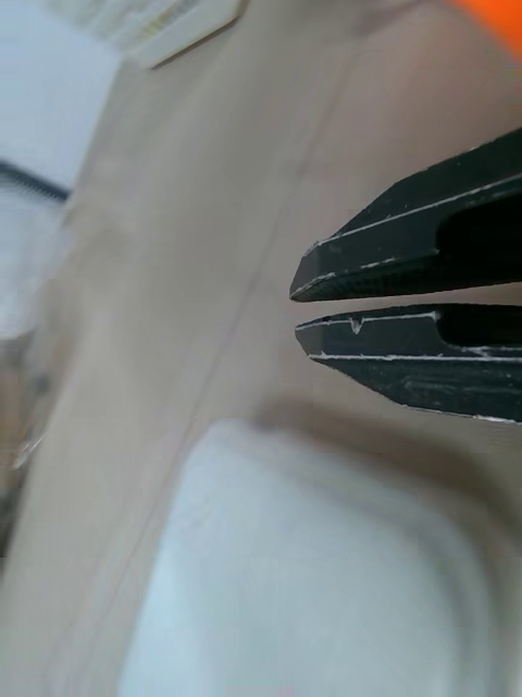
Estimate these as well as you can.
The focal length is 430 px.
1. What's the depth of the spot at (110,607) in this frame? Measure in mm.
221 mm.
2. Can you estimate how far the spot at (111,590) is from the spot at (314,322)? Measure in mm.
211 mm.
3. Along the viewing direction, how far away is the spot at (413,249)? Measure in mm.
60 mm.
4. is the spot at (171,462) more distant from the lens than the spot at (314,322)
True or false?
True.
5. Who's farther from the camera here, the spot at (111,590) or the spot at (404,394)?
The spot at (111,590).
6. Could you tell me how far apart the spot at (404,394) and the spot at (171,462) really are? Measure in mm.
163 mm.
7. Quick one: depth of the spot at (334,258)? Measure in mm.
75 mm.
